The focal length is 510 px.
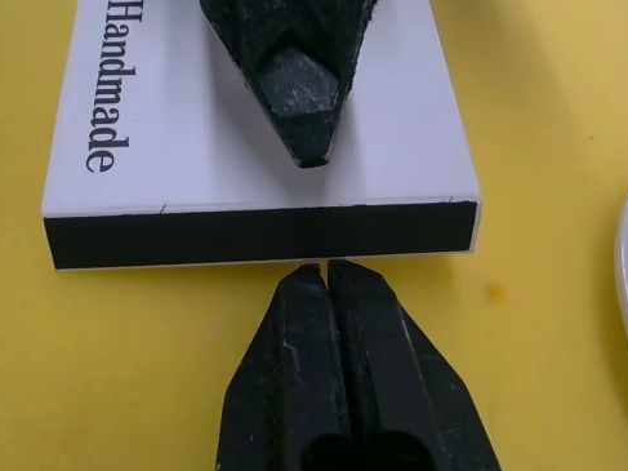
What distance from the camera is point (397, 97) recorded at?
10.8cm

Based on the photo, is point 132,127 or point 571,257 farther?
point 571,257

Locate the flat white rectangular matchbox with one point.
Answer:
(257, 124)

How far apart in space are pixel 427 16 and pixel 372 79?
2.5 centimetres

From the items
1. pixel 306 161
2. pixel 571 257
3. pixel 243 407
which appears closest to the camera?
pixel 243 407

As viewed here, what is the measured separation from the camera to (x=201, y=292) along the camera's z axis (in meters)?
0.101

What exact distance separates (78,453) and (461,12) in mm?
155

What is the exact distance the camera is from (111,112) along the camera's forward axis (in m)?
0.099

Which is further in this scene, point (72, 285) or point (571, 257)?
point (571, 257)

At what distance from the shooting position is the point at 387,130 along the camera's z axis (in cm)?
10.4

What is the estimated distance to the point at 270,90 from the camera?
0.286ft

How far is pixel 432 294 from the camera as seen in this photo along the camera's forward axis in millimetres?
111

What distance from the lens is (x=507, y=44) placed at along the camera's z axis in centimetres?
15.5

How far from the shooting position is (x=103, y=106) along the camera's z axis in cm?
9.9

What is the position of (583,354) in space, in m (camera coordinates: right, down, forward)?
(0.058, 0.025, 0.111)

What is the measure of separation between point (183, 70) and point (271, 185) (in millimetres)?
33

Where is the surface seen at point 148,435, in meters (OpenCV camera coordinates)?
(-0.029, 0.035, 0.088)

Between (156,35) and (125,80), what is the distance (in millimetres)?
14
